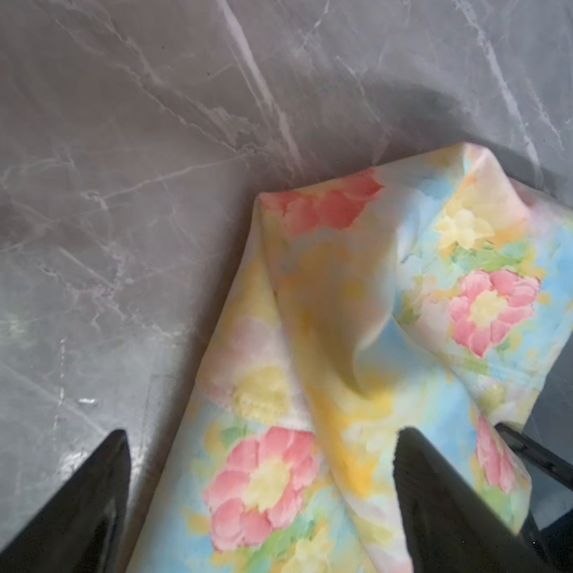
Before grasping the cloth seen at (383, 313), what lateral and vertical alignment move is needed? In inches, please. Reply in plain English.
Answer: It needs 1.5 inches right and 0.5 inches up.
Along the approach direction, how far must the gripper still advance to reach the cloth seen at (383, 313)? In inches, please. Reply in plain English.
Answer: 1.4 inches ahead.
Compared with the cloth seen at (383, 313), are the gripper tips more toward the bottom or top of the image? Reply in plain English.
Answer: The gripper tips are closer to the bottom edge than the cloth seen at (383, 313).
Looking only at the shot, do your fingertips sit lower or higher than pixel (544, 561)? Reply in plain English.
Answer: The fingertips are higher in the shot.
